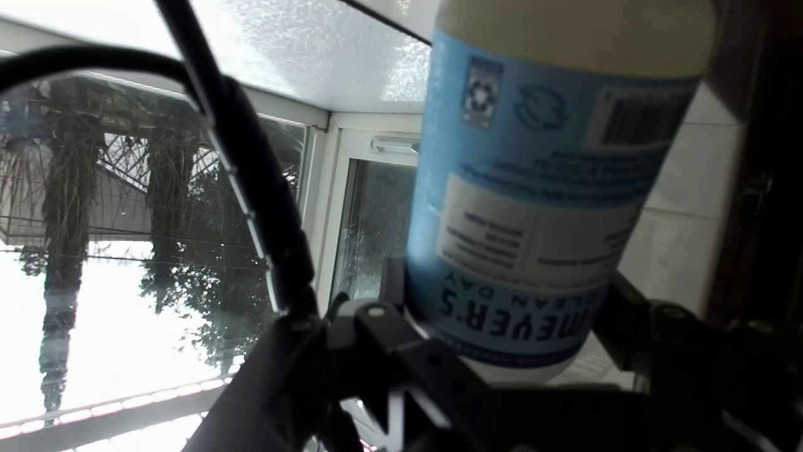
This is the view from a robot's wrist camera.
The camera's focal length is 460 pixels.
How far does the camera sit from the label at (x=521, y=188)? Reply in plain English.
Looking through the camera, the label at (x=521, y=188) is about 0.100 meters away.

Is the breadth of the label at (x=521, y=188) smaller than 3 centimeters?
No

